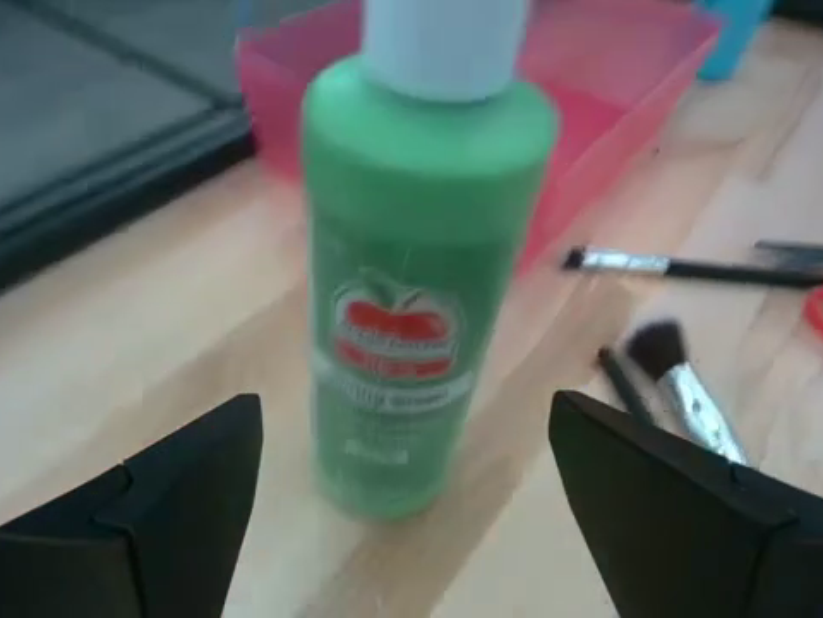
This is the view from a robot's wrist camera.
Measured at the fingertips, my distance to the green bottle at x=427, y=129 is 5 centimetres.
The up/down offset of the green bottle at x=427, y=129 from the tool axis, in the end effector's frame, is 5 centimetres up.
